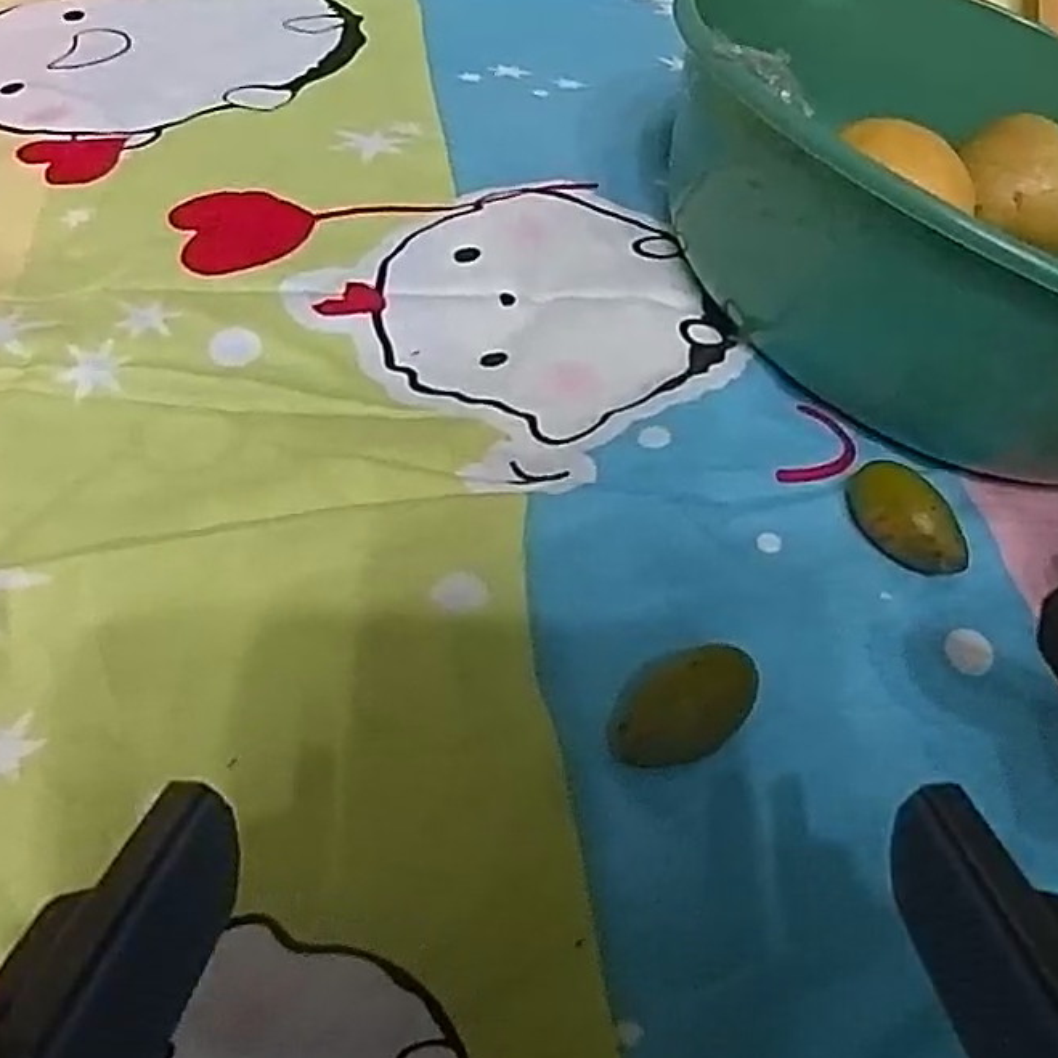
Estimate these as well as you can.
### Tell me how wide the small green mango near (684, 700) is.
approximately 0.020 meters

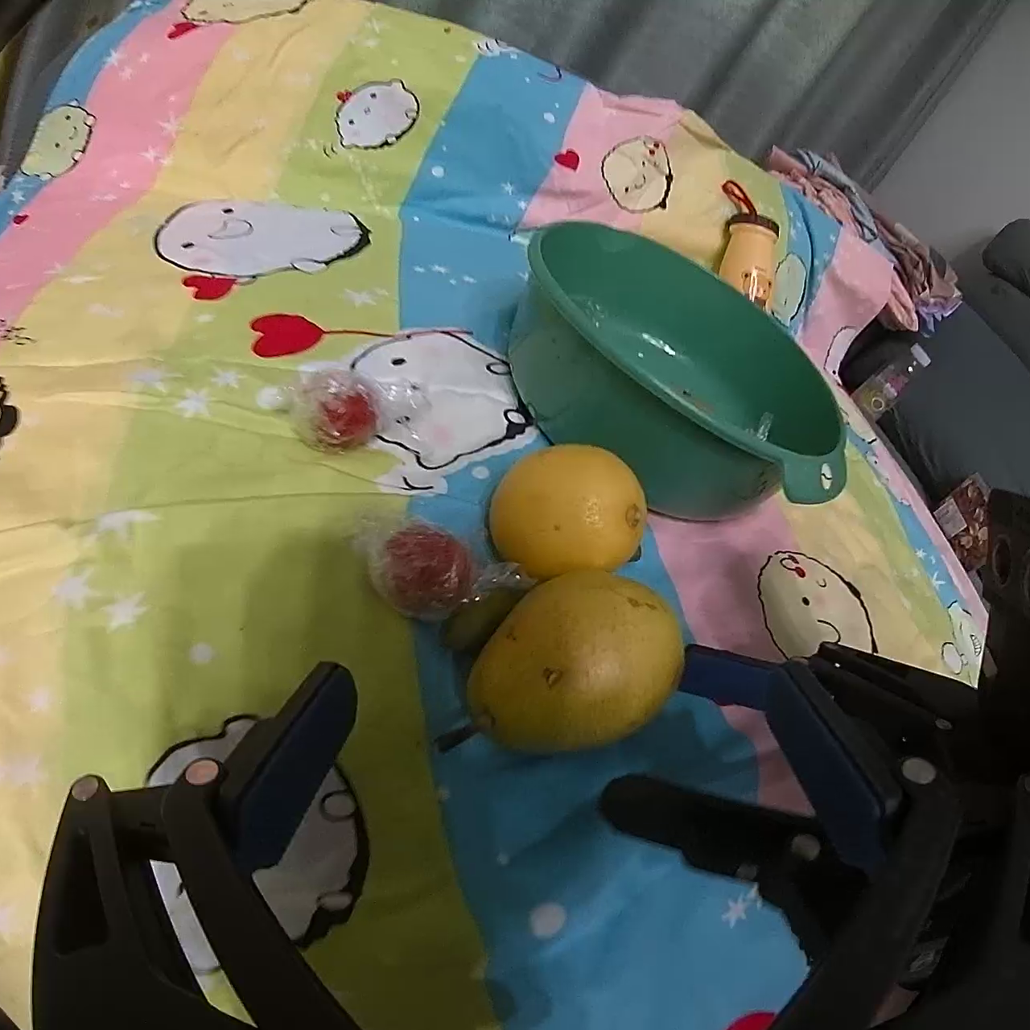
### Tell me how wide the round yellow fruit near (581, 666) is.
approximately 0.051 meters

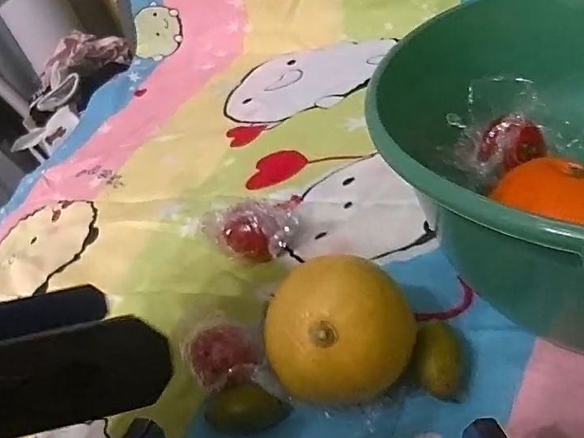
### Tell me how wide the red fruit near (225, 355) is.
approximately 0.029 meters

